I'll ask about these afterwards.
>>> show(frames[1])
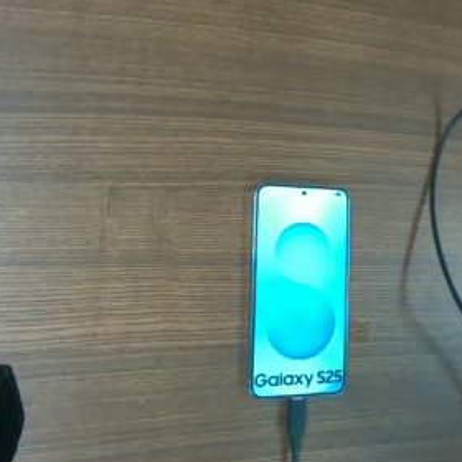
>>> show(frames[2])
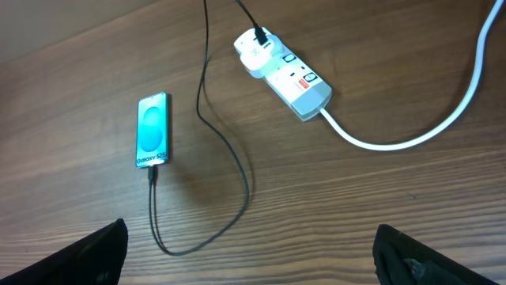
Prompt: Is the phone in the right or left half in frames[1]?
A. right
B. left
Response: A

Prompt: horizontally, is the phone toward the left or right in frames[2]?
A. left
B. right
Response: A

